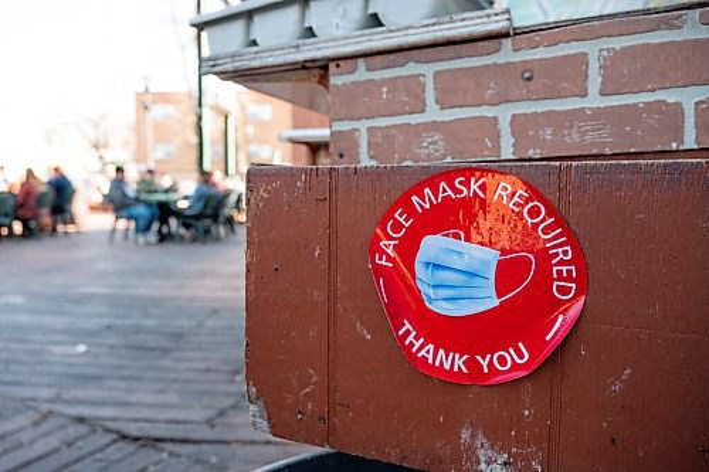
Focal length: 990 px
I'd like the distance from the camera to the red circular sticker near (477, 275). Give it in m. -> 0.96 m
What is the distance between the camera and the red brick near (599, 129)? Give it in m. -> 1.18 m
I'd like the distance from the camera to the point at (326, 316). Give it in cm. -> 103 cm
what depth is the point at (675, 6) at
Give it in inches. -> 45 in
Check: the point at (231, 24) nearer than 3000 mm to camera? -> yes
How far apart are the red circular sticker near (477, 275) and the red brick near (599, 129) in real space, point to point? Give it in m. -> 0.33 m
